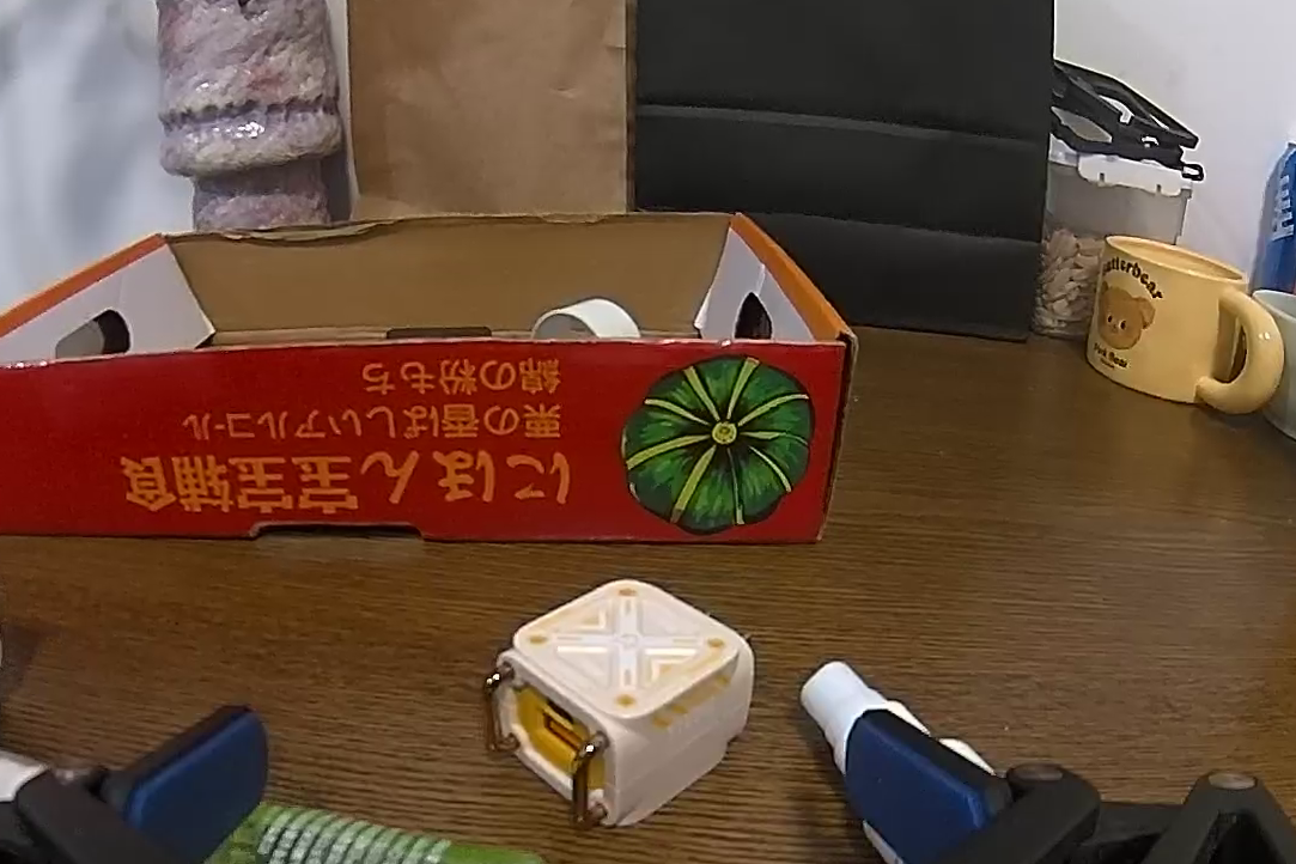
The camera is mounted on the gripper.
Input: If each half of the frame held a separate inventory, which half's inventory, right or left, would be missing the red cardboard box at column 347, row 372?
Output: right
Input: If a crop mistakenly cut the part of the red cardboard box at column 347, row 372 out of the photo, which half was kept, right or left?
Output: right
